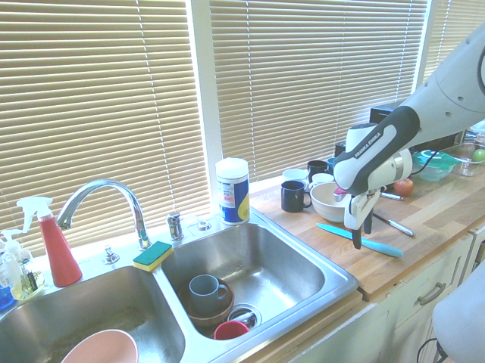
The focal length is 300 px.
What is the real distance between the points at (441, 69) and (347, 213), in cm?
40.2
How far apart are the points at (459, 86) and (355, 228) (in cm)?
42.2
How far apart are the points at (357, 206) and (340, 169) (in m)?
0.14
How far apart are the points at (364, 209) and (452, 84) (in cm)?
41.7
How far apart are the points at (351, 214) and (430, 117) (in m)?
0.34
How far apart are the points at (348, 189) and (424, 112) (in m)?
0.23
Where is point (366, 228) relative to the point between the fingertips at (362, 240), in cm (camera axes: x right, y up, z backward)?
2.1, 3.0, -2.3
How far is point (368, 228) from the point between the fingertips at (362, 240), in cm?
4.5
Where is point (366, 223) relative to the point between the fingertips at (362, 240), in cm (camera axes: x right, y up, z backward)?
1.8, 4.7, -1.6
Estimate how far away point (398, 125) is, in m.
0.52
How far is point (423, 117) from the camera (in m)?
0.49
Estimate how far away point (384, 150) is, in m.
0.56
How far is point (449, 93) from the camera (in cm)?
45.3
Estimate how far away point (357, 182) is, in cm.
64.1
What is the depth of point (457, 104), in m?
0.46
